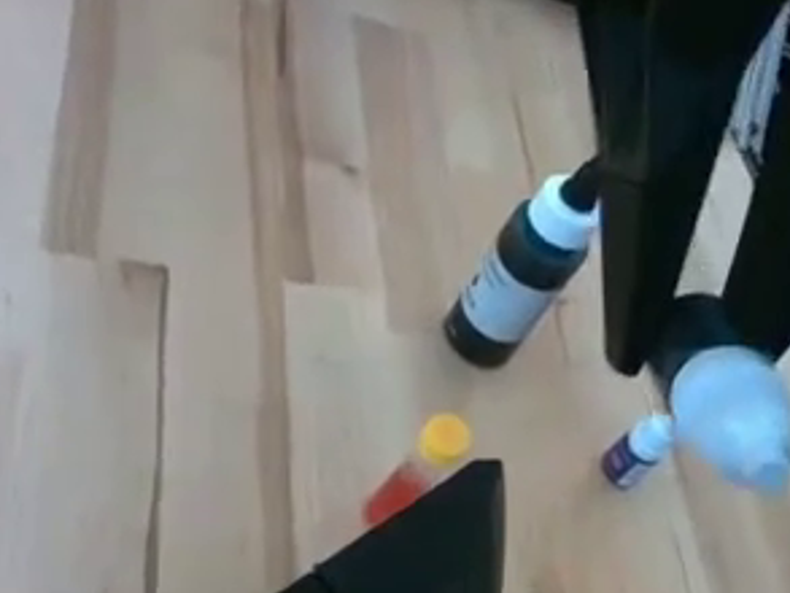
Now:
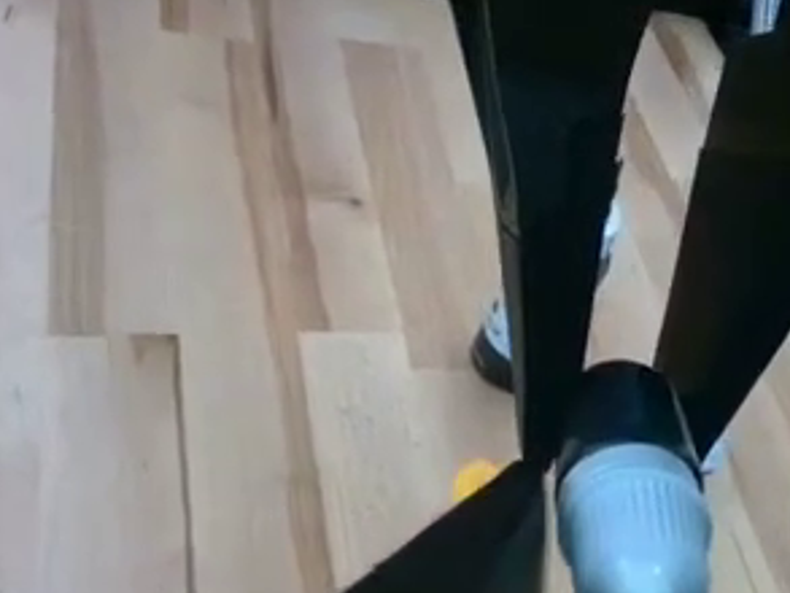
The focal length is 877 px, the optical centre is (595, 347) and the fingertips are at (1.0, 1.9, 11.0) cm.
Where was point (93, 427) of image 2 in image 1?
[77, 341]
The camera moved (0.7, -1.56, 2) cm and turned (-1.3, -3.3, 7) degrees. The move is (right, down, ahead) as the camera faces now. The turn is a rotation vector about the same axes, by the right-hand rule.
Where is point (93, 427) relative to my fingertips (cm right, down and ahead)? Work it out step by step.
Same point in image 1: (77, 341)
Lens distortion: small
Without the rotation = (77, 341) rotated by (1.3, 3.3, -7) degrees = (145, 380)
Parallax in x = 145 − 93 = 52 px
Pixels from centre = 145 − 595 = -450 px
Depth = (focal length × move right − pixels from centre × move ahead) ÷ parallax = (877 × 0.7 − (-450) × 2) ÷ 52 = (613.9 − (-900)) ÷ 52 = 1513.9 ÷ 52 = 29.1 cm
Right of the camera ≈ -16.9 cm
Down from the camera ≈ 2.7 cm
Offset = (right, down, depth) − fingertips = (-16.9, 2.7, 29.1) − (1.0, 1.9, 11.0) = (-17.9, 0.8, 18.1) cm
Between the fingers? no
